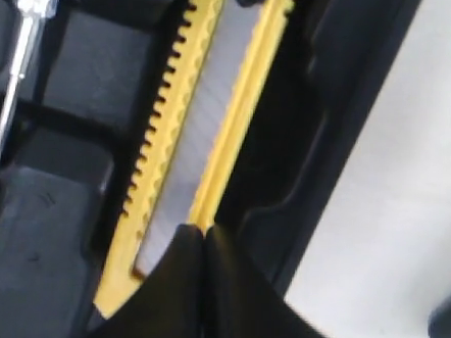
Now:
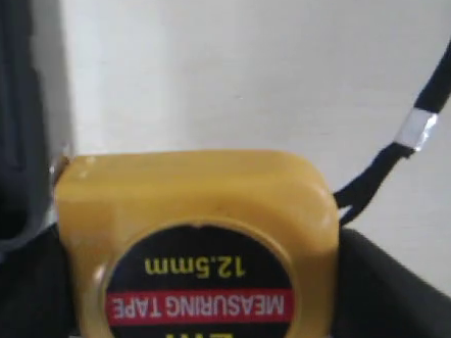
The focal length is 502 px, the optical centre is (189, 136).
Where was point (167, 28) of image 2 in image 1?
out of view
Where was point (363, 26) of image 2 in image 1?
out of view
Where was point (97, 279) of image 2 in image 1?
out of view
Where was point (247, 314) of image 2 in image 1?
on the gripper
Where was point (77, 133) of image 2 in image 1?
out of view
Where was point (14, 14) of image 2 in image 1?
out of view
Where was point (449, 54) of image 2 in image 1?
out of view
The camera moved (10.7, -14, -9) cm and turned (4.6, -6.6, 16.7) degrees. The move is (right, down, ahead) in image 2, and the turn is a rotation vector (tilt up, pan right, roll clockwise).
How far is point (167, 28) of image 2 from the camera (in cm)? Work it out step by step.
In image 1: out of view, so can't triangulate
Depth ≈ 18.5 cm
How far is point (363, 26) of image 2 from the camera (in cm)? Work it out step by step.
In image 1: out of view, so can't triangulate
Depth ≈ 18.2 cm
